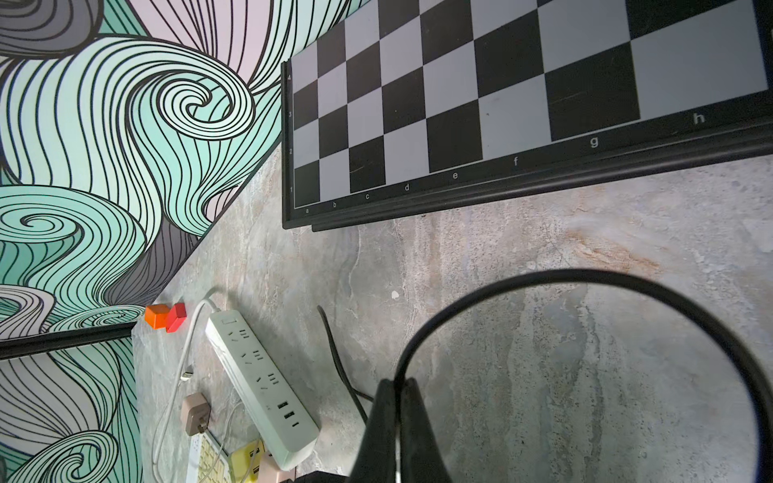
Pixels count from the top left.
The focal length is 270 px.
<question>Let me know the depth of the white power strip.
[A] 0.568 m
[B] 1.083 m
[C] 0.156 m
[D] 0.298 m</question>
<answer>[D]</answer>
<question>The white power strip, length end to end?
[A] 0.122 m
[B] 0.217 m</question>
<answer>[B]</answer>
